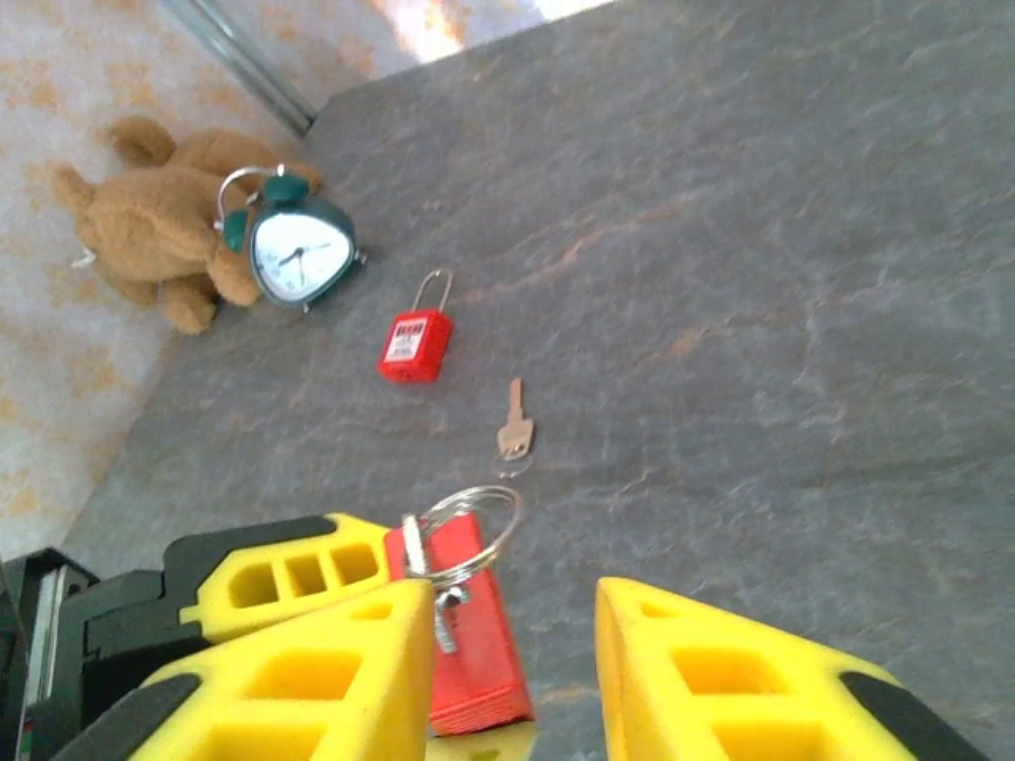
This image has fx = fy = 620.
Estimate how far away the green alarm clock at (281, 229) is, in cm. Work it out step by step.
Actual size ≈ 7.2 cm
Edge pixels: (250, 257), (319, 198)
Size in the image = √((319 - 250)² + (257 - 198)²) = 91 px
Distance from the camera = focal length · actual size / size in the image = 620 · 7.2 / 91 = 49.1 cm
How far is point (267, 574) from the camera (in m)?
0.147
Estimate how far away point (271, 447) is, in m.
0.470
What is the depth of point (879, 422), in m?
0.257
